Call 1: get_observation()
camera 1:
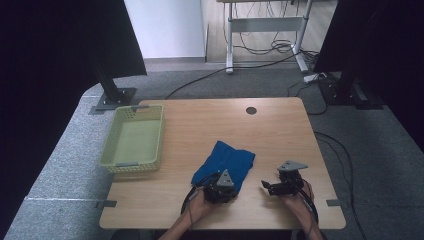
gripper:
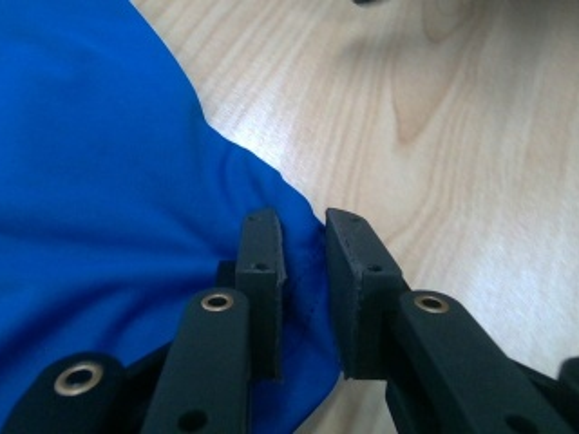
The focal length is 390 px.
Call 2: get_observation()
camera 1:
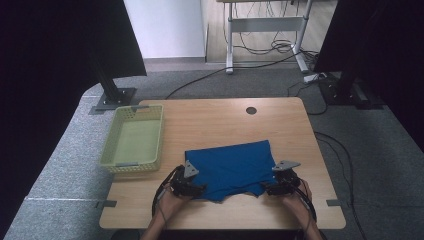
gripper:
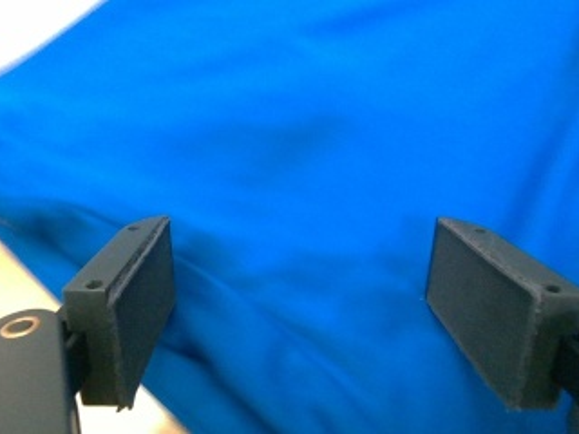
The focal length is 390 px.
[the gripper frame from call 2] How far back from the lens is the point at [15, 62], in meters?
0.154
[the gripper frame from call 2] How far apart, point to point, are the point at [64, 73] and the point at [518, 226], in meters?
0.174
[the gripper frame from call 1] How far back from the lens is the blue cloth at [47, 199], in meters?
0.098
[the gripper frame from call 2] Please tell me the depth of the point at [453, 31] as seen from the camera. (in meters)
0.167
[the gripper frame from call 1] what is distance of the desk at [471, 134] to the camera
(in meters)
0.143
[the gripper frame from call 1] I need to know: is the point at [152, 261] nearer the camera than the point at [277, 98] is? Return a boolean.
True
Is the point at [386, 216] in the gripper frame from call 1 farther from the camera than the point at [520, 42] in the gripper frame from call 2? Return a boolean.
False
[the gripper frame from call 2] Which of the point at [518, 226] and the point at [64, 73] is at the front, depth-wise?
point at [518, 226]
